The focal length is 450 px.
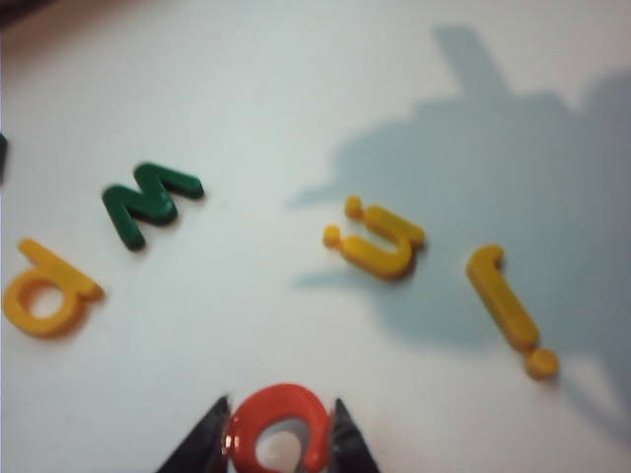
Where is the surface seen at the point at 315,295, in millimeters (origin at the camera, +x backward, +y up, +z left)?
(-140, -18, 2)

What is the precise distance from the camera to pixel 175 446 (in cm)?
11.9

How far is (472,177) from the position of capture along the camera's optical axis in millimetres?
164

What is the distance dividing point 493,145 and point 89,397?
0.524 ft

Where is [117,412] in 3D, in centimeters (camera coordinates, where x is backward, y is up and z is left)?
(-12.3, -4.8, 5.6)

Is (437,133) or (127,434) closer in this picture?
(127,434)

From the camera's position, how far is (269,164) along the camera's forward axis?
0.166 meters

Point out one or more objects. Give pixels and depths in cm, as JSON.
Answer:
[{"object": "desk", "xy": [297, 89], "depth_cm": 18.6}]

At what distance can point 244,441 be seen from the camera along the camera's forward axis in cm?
10.0

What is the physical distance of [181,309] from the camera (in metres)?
0.138

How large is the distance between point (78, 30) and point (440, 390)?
0.698 feet

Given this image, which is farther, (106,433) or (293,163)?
(293,163)

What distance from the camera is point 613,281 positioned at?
144 mm

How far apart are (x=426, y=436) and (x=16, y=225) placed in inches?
5.78

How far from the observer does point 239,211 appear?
15.6cm

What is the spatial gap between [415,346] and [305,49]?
13.7cm

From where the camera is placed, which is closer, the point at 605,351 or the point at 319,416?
the point at 319,416

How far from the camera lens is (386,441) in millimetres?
120
